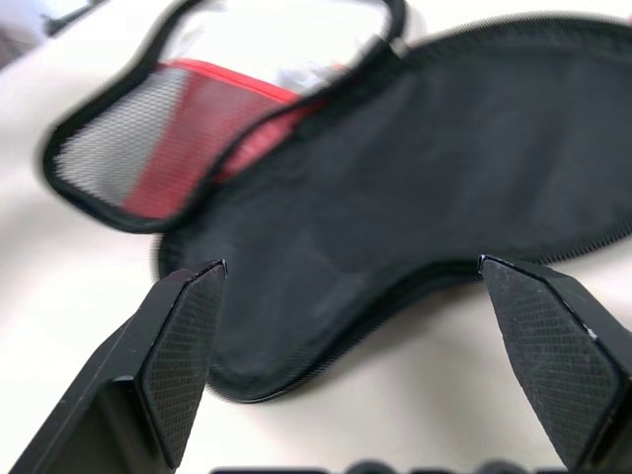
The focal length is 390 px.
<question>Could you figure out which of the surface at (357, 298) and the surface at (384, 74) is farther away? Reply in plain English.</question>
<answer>Of the surface at (357, 298) and the surface at (384, 74), the camera is farther from the surface at (384, 74).</answer>
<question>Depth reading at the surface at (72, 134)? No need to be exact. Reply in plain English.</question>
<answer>The surface at (72, 134) has a depth from the camera of 250 millimeters.</answer>
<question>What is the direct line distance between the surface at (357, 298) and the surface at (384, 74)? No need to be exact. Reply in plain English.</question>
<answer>The 3D distance between the surface at (357, 298) and the surface at (384, 74) comes to 159 millimeters.</answer>
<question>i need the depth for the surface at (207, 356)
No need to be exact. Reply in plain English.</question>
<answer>The surface at (207, 356) appears at a camera distance of 88 millimeters.</answer>
